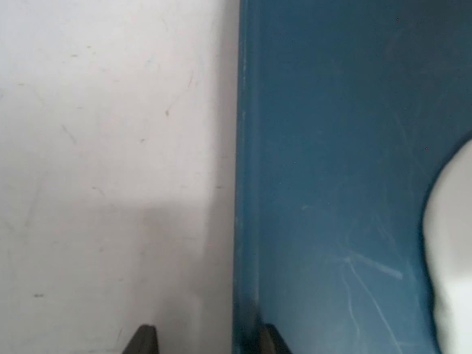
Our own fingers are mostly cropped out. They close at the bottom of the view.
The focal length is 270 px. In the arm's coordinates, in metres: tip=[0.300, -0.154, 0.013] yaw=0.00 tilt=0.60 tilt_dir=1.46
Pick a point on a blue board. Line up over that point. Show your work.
Blue board: at (406, 48)
Spot straight below the gripper: (209, 331)
Error right in the image ≈ 0.079 m
Error up in the image ≈ 0.100 m
Image right, in the arm's axes = (cos(yaw), sin(yaw)) = (cos(0.00), sin(0.00)) = (1.000, 0.000)
Image up, in the arm's axes = (-sin(yaw), cos(yaw)) = (0.000, 1.000)
Move = error right × image right + error up × image up = 0.079 × (1.000, 0.000) + 0.100 × (0.000, 1.000) = (0.079, 0.100) m
New position = tip + move = (0.300, -0.154) + (0.079, 0.100) = (0.379, -0.054) m
Length of the move = √(0.079² + 0.100²) = 0.127 m
Lined up before the move (within 0.02 m)? 0.127 ≥ 0.02, so no
